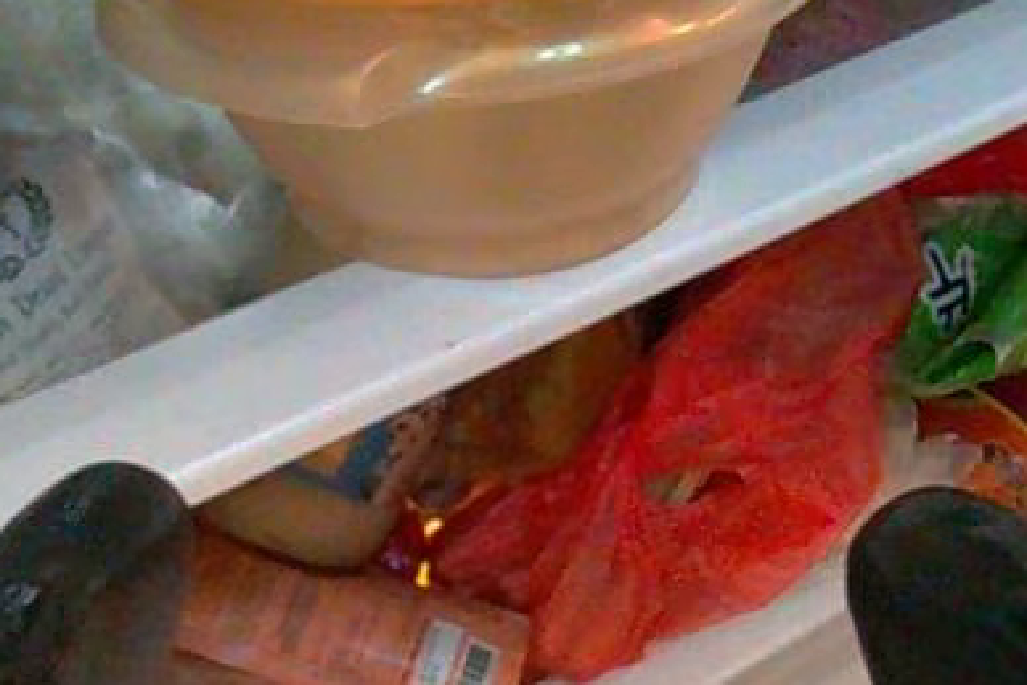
How much does the red bag at pixel (729, 464) measure along its longest side?
[a] 18.0 cm
[b] 31.8 cm
[c] 99.2 cm
[d] 56.2 cm

a

Tell me the distance from the viewpoint to the orange container.
[a] 7.7 cm
[b] 70.7 cm
[c] 33.8 cm
[d] 16.1 cm

d

